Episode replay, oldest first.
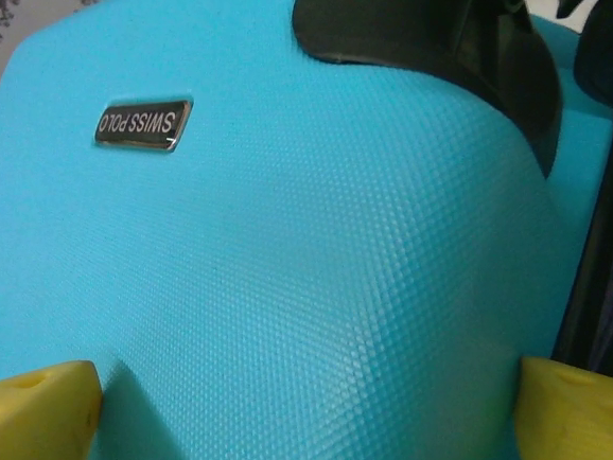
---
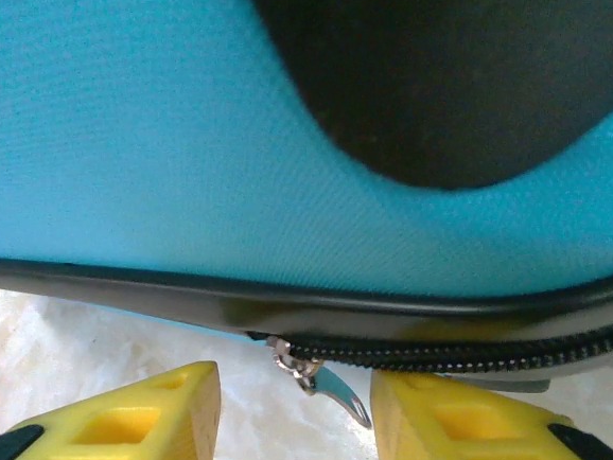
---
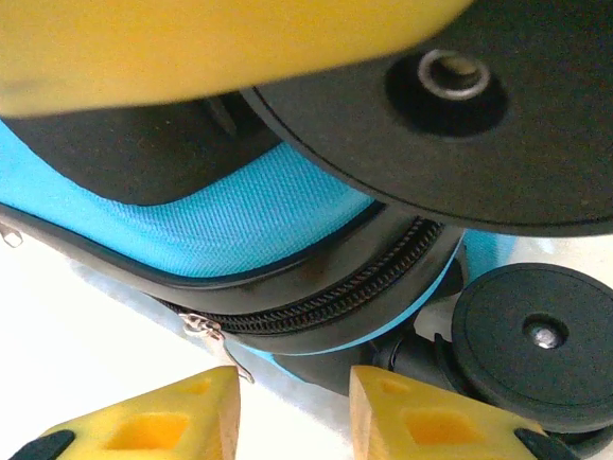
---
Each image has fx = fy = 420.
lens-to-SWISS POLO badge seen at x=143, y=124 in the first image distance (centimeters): 12.3
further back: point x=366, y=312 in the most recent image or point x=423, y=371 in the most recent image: point x=423, y=371 in the most recent image
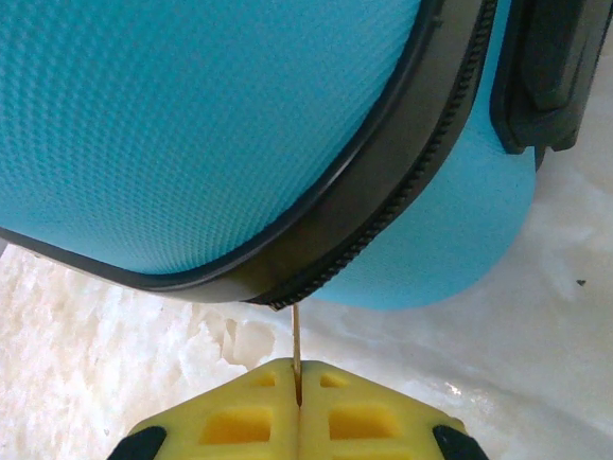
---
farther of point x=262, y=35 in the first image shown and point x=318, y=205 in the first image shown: point x=262, y=35 in the first image shown
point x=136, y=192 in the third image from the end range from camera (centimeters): 6.4
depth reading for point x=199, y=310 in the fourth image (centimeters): 25.0
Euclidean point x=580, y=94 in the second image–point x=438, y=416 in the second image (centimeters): 5.3
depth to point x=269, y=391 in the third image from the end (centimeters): 19.4
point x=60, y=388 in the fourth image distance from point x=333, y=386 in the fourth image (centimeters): 32.8
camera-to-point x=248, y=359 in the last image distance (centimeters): 21.2
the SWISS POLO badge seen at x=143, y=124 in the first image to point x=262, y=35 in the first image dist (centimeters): 4.6
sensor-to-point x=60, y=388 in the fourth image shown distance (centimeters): 32.3
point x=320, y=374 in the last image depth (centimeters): 8.3
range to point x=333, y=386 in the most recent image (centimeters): 8.0
